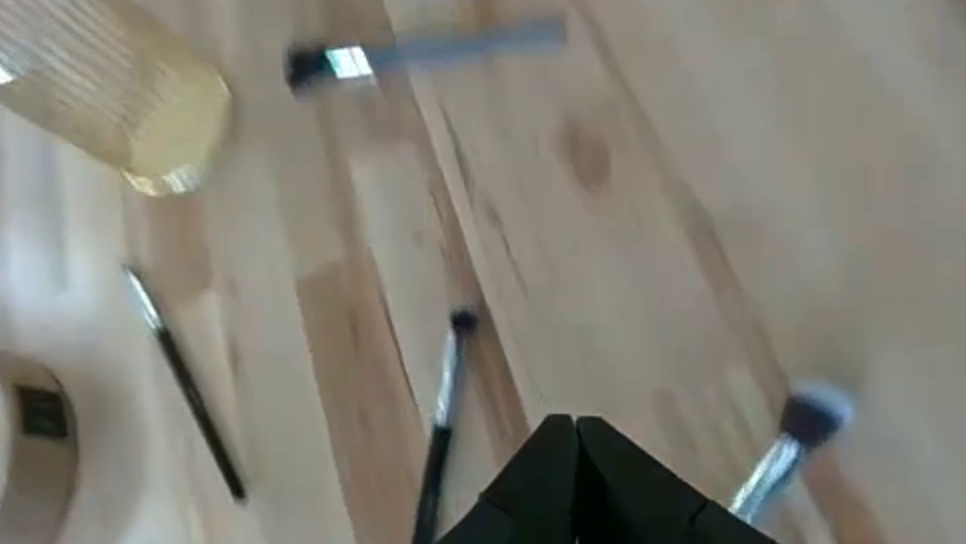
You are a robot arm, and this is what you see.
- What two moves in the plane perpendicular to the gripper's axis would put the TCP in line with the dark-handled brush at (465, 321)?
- 3.7 cm left, 3.4 cm down
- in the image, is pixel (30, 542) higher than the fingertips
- no
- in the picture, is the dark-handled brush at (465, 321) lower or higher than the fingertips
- higher
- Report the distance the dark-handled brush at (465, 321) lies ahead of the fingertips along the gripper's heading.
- around 17.1 cm
